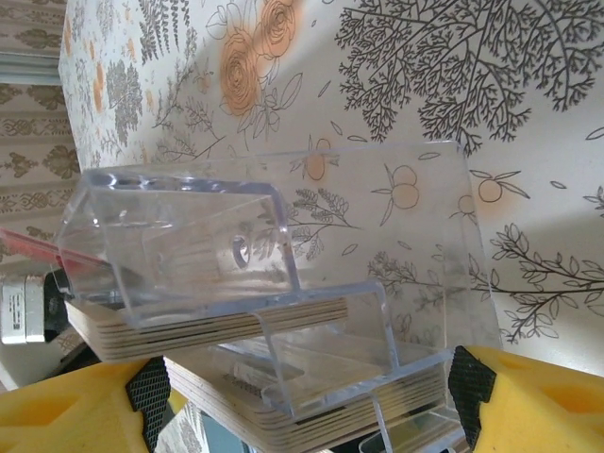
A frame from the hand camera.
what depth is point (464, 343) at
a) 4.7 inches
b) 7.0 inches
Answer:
a
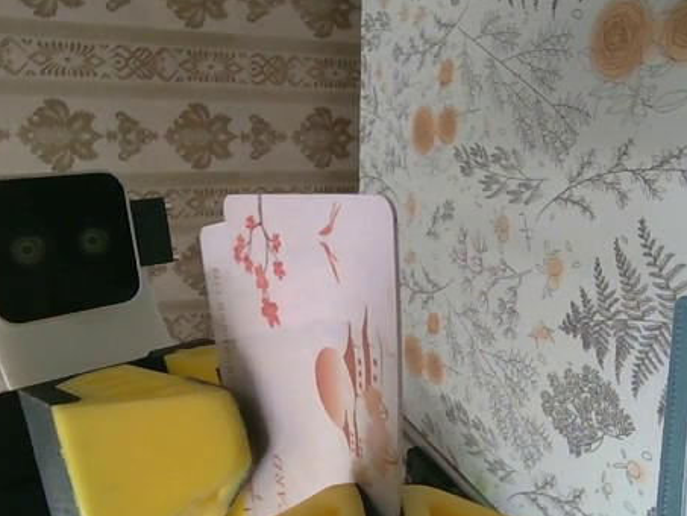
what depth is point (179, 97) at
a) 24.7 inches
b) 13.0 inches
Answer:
a
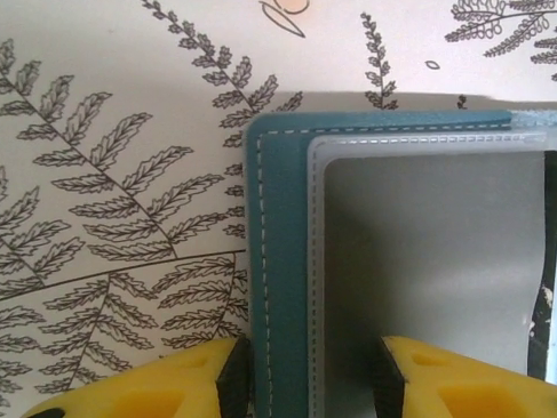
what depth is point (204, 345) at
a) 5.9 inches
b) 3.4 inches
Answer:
b
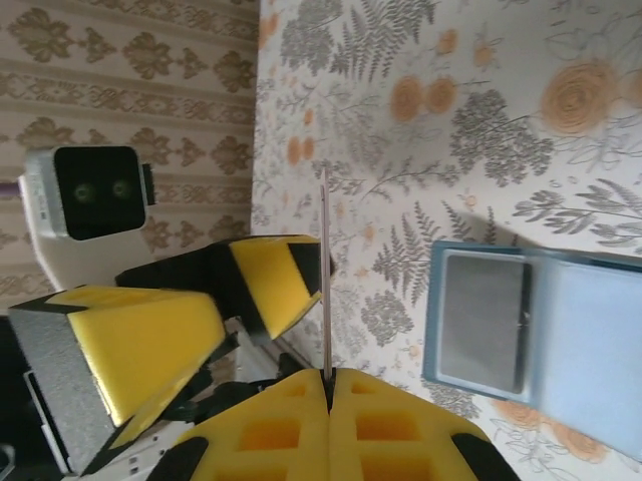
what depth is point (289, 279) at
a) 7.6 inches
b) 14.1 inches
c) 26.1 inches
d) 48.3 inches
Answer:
a
